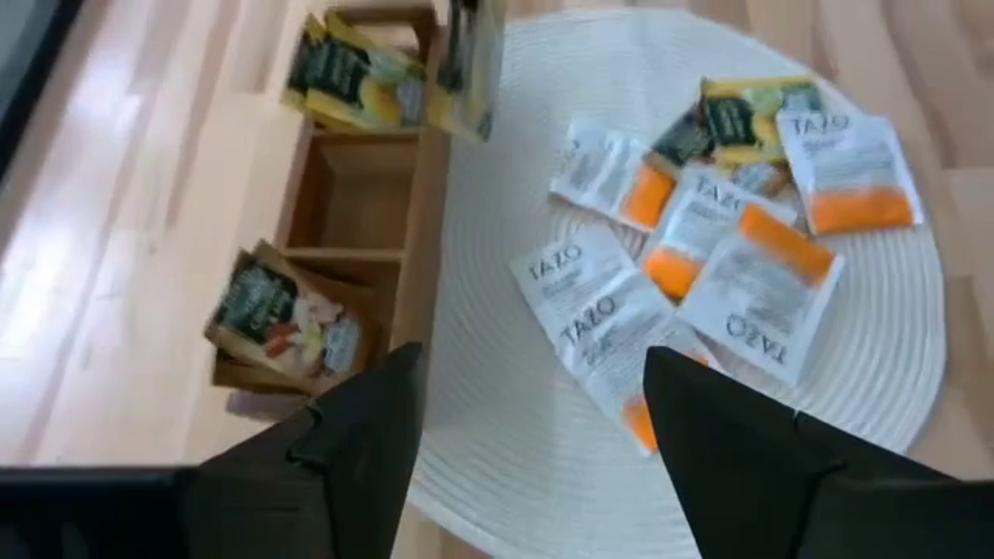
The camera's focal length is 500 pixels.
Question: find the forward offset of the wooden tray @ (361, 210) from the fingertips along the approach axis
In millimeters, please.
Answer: 208

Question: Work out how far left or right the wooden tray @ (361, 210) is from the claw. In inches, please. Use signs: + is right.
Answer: -3.8

